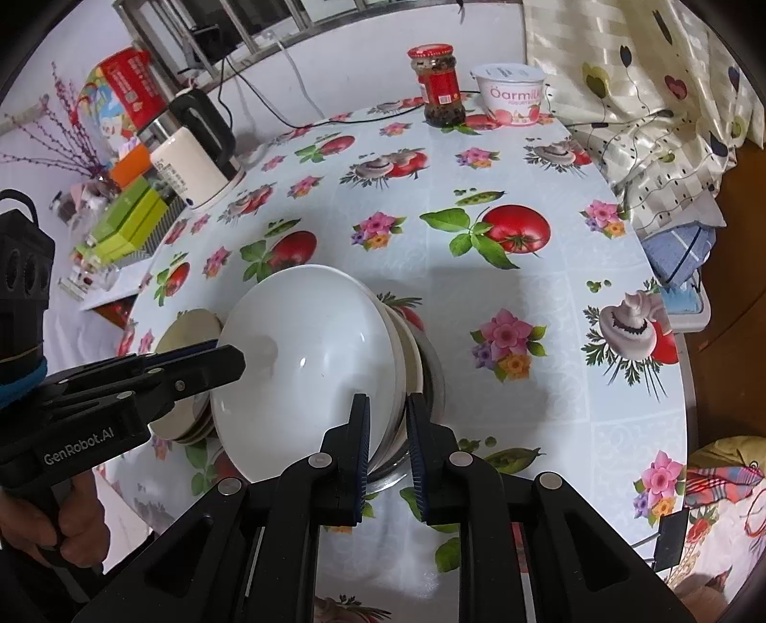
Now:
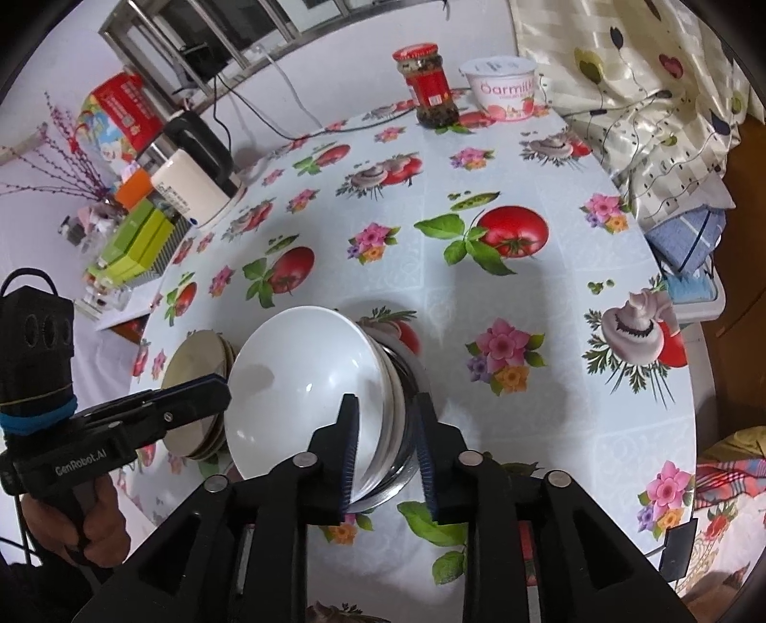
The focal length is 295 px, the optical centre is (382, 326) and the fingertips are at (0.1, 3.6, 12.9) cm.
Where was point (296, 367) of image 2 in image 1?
[301, 339]
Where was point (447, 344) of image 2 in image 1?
[451, 331]
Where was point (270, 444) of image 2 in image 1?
[266, 426]
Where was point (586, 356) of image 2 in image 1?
[585, 349]
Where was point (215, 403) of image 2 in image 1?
[229, 371]
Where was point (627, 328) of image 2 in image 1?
[623, 325]
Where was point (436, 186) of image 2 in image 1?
[442, 181]
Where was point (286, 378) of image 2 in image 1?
[289, 351]
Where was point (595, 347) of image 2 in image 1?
[593, 341]
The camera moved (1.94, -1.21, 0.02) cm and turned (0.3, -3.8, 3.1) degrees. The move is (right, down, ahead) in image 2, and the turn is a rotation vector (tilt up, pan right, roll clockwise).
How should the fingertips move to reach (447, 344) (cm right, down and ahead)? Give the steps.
Match in image 1: (451, 331)
Lens distortion: small
Without the rotation = (451, 331) rotated by (-0.3, 3.8, -3.1) degrees = (472, 328)
Parallax in x = 472 − 447 = 25 px
Pixels from centre = 472 − 382 = 90 px
Depth = (focal length × move right − pixels from centre × move ahead) / parallax = (295 × 1.94 − 90 × 0.02) / 25 = (572.3 − 1.8) / 25 = 570.5 / 25 = 22.8 cm
Right of the camera ≈ 5.2 cm
Down from the camera ≈ 1.4 cm
Offset = (right, down, depth) − fingertips = (5.2, 1.4, 22.8) − (0.1, 3.6, 12.9) = (5.1, -2.2, 9.9) cm
Between the fingers? no
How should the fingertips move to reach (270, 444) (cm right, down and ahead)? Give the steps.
Match in image 1: (266, 426)
Lens distortion: too large to triangulate
Depth by eye ≈ 16.1 cm
Right of the camera ≈ -6.8 cm
Down from the camera ≈ 7.2 cm
Offset = (right, down, depth) − fingertips = (-6.8, 7.2, 16.1) − (0.1, 3.6, 12.9) = (-6.9, 3.6, 3.2) cm
Between the fingers? no
